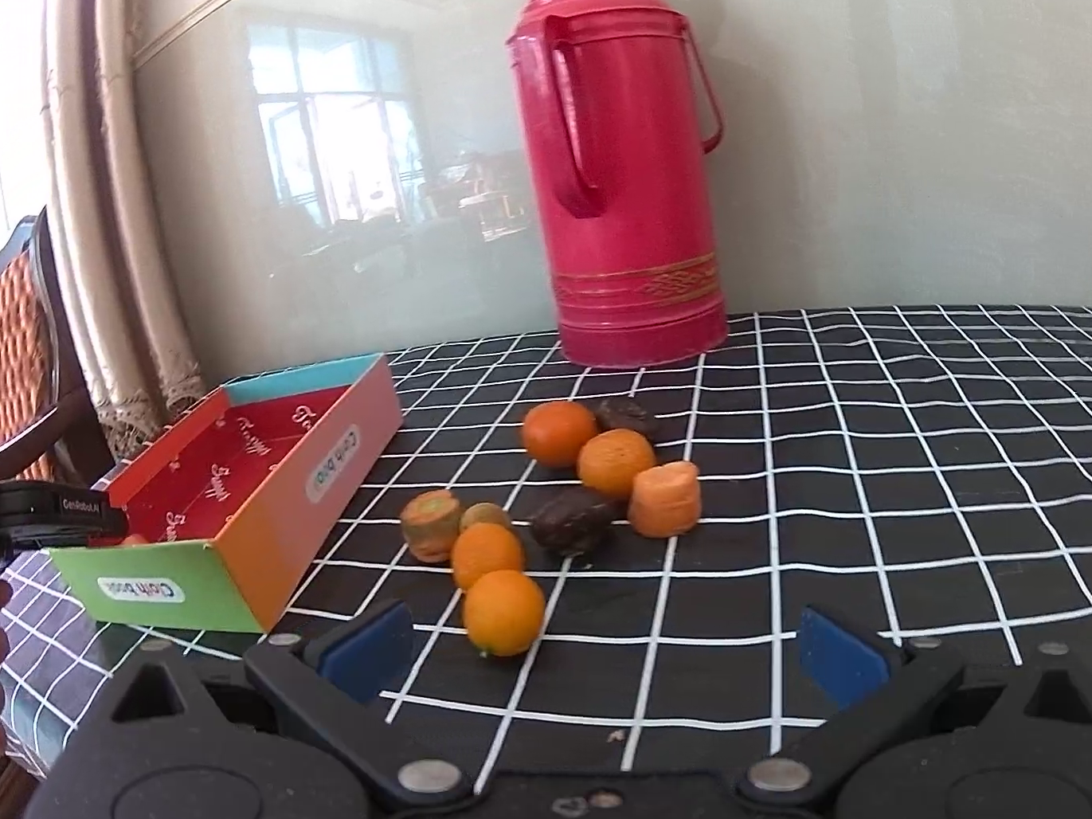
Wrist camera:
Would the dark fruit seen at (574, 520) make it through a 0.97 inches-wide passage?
no

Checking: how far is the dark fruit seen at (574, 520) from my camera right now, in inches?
10.3 inches

